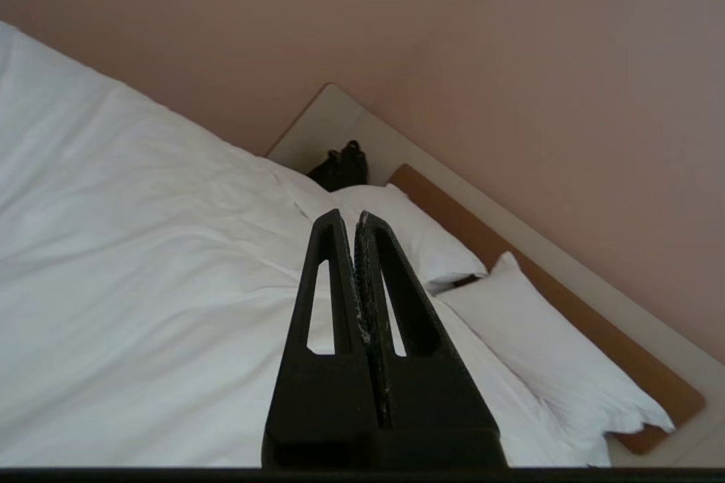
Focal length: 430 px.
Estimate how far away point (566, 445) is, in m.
1.249
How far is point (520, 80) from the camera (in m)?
2.218
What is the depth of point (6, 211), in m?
0.571
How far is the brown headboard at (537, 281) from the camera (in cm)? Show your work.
Physical size ≈ 167.9 cm
Edges: (401, 165), (694, 415)
Apparent size = √((694 − 401)² + (415 − 165)²) = 385 px
Depth = focal length × physical size ÷ apparent size = 430 × 167.9 ÷ 385 = 187.5 cm
